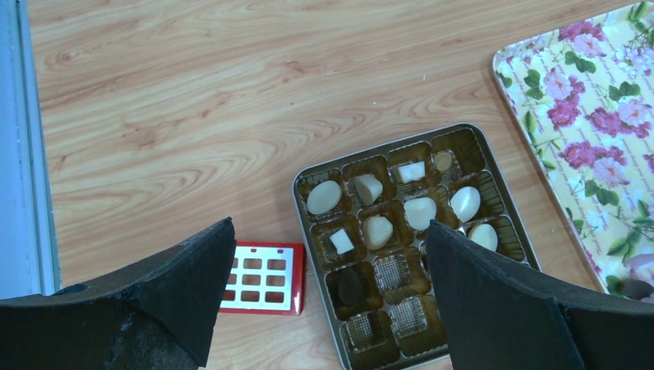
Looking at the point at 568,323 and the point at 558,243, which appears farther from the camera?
the point at 558,243

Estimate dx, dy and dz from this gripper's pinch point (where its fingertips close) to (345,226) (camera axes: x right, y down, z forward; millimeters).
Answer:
(13, 18, 161)

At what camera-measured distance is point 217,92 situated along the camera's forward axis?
37.3 centimetres

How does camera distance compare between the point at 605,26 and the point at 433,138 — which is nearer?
the point at 433,138

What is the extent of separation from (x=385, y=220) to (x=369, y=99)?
139 millimetres

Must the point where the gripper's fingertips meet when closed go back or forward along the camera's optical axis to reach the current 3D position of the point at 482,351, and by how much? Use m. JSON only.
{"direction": "back", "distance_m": 0.055}

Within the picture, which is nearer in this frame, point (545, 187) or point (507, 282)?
point (507, 282)

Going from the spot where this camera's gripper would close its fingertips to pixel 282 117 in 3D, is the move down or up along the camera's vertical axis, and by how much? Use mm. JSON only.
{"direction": "up", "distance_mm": 95}

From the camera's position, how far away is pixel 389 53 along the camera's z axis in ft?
1.249

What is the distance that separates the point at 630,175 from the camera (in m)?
0.344

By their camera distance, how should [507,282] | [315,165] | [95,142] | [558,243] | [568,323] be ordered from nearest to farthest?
[568,323], [507,282], [315,165], [558,243], [95,142]

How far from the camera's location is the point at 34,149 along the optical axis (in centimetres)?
37.6

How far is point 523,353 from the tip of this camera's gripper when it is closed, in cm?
8.9

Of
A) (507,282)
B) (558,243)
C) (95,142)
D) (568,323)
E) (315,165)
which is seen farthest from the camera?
(95,142)

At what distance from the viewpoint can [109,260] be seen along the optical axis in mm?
336

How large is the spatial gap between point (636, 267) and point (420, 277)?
0.217 metres

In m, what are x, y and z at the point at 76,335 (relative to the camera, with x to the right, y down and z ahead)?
(-0.044, 0.025, 0.056)

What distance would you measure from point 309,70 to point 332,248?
0.670 ft

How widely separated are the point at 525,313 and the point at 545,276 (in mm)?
21

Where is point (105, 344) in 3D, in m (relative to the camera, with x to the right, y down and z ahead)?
(-0.044, 0.030, 0.063)

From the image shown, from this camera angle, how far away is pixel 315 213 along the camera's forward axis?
0.323 metres

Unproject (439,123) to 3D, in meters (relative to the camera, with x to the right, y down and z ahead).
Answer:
(0.116, -0.070, 0.363)

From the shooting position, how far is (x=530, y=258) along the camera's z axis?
11.06 inches

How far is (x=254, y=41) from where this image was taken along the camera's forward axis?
385mm

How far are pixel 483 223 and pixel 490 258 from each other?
235mm

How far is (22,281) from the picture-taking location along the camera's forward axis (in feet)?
1.214

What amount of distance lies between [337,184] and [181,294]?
232 mm
